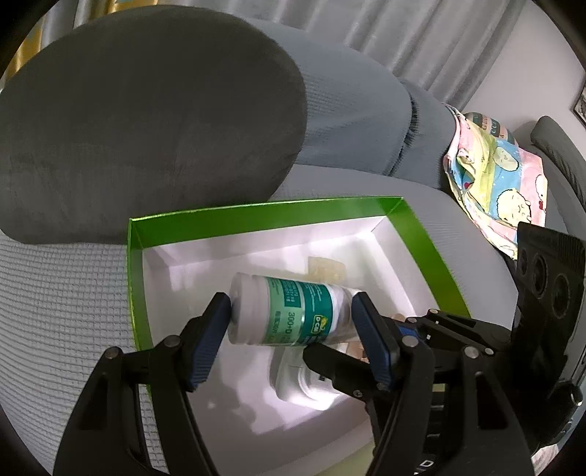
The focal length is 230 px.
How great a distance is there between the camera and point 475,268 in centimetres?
35.9

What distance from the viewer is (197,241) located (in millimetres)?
150

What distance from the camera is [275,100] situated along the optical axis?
0.478 ft

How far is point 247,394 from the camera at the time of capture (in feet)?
0.43

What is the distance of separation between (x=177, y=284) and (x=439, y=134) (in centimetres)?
55.2

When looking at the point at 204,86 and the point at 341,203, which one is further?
the point at 341,203

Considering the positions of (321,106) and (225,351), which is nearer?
(225,351)

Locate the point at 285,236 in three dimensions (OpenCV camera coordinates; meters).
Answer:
(-0.007, -0.004, 0.191)

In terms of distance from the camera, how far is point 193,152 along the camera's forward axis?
0.437 feet

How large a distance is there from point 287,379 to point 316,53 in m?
0.40

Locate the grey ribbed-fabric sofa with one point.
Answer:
[73,293]

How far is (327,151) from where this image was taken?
1.158 ft

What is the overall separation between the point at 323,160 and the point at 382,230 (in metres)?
0.18

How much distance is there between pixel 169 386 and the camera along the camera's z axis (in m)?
0.05

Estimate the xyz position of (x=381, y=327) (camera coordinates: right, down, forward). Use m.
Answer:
(0.033, 0.032, 0.075)

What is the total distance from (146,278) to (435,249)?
10.01 inches

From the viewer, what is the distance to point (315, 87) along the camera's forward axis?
0.27 meters

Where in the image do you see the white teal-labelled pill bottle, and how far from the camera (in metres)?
[289,314], 0.096 metres

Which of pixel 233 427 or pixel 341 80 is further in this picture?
pixel 341 80
